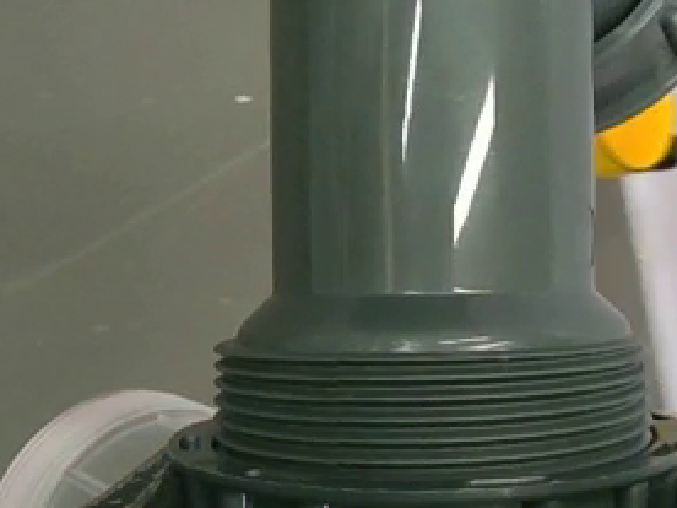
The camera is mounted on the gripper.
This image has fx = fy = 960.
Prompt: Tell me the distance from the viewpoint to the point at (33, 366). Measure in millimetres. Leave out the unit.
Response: 427

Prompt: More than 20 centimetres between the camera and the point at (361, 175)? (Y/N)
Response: N

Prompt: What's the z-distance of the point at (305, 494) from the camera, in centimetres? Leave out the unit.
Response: 11.1

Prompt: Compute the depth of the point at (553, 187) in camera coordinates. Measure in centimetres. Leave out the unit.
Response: 12.2

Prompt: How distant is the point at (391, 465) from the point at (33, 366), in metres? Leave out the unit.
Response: 0.346

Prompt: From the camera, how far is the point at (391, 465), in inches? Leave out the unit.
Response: 4.3

